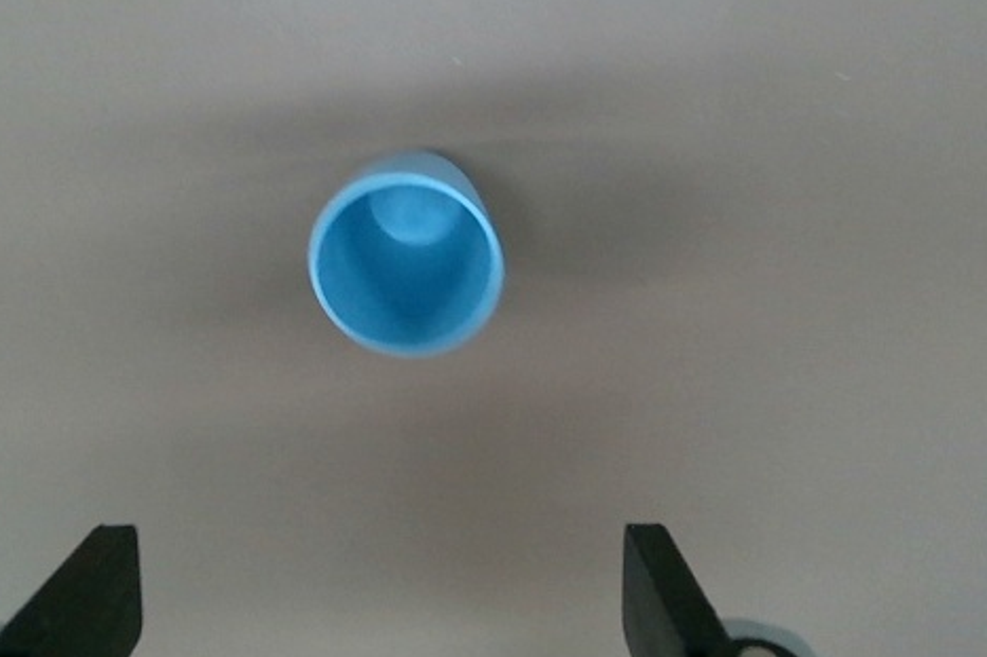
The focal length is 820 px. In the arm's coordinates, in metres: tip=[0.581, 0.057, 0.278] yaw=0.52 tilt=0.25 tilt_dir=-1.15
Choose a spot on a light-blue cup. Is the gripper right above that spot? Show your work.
Light-blue cup: at (402, 254)
Spot straight below the gripper: (426, 173)
Offset right in the image ≈ -0.014 m
Offset up in the image ≈ -0.042 m
Image right, in the arm's axes = (cos(yaw), sin(yaw)) = (cos(0.52), sin(0.52)) = (0.868, 0.497)
Image up, in the arm's axes = (-sin(yaw), cos(yaw)) = (-0.497, 0.868)
Move = offset right · image right + offset up · image up = -0.014 · (0.868, 0.497) + (-0.042) · (-0.497, 0.868) = (0.009, -0.043) m
Target = tip + move = (0.581, 0.057) + (0.009, -0.043) = (0.590, 0.014) m
Distance to move = √(0.009² + (-0.043)²) = 0.044 m
Lined up (within 0.02 m)? 0.044 ≥ 0.02, so no
